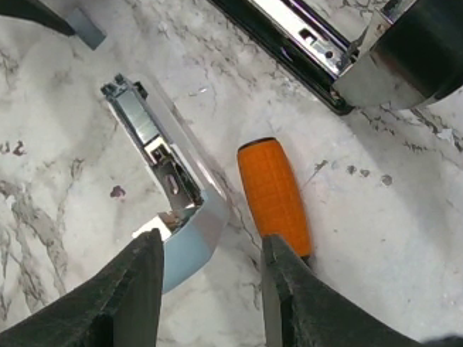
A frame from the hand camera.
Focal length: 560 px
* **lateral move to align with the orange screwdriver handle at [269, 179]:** right by 2.6 centimeters
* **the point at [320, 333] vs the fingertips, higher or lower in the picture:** lower
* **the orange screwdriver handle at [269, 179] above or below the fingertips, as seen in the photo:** above
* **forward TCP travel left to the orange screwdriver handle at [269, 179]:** 9.8 centimeters
